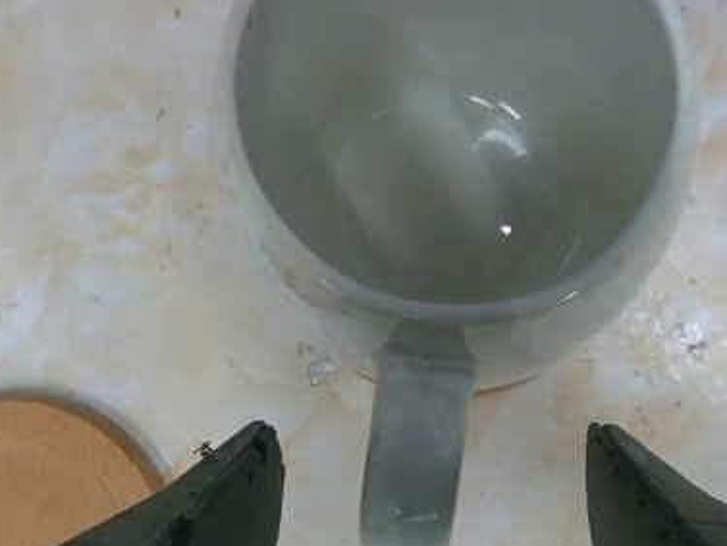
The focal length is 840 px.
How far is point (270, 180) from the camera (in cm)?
14.6
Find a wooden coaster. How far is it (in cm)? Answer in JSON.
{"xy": [12, 471], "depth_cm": 22.2}
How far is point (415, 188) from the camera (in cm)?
22.4
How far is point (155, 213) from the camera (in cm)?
22.9
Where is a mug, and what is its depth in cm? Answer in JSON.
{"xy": [461, 126], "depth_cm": 22.1}
